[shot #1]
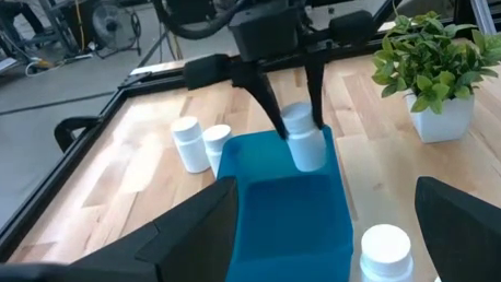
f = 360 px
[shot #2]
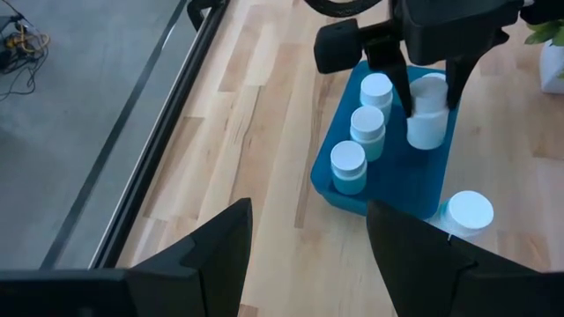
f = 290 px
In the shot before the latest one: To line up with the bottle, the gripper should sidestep right.
